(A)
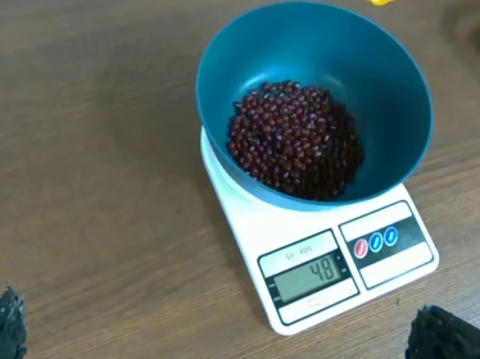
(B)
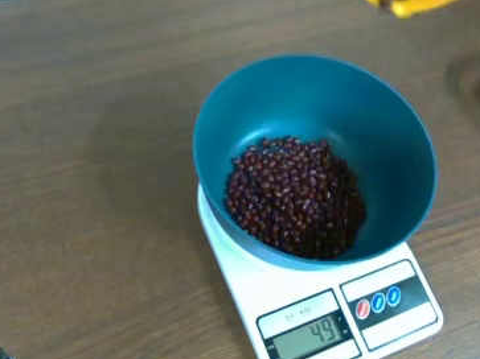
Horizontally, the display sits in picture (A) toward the right.
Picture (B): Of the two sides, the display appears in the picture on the right.
